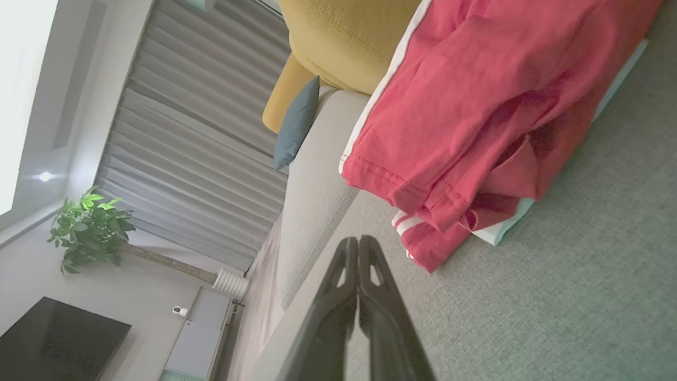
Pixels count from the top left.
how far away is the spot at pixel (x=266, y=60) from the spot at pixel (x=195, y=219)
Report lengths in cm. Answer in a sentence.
The vector from the spot at pixel (x=195, y=219) to the spot at pixel (x=266, y=60) has a length of 214 cm.
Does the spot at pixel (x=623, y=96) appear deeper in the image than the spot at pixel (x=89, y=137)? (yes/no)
No
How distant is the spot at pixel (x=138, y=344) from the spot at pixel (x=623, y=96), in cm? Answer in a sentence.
The spot at pixel (x=623, y=96) and the spot at pixel (x=138, y=344) are 347 cm apart.
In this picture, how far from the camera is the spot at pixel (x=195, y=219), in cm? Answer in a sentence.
The camera sees the spot at pixel (x=195, y=219) at a depth of 412 cm.
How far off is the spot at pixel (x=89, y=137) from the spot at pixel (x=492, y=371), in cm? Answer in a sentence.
From the spot at pixel (x=492, y=371) to the spot at pixel (x=89, y=137) it is 459 cm.
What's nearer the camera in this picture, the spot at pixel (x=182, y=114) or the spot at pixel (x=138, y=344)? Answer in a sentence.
In this photo, of the spot at pixel (x=182, y=114) and the spot at pixel (x=138, y=344), the one closer to the camera is the spot at pixel (x=138, y=344).
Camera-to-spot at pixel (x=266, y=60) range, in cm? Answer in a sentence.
From the lens, the spot at pixel (x=266, y=60) is about 363 cm away.
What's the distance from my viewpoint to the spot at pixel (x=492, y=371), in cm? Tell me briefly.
The spot at pixel (x=492, y=371) sits 15 cm from the camera.
